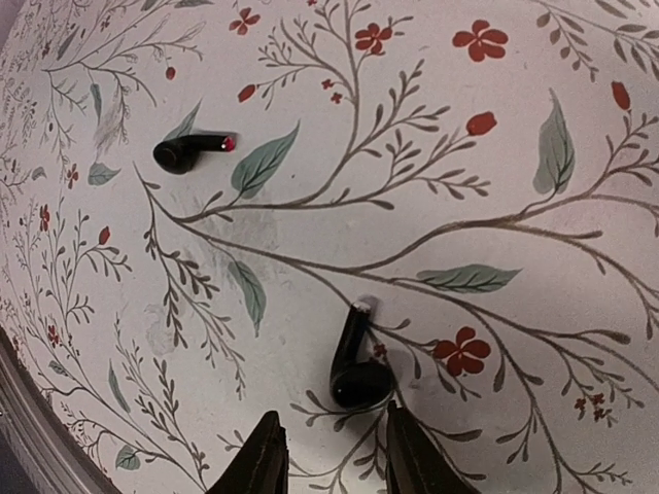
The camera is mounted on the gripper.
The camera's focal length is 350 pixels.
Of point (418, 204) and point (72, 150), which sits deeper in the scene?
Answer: I'd go with point (72, 150).
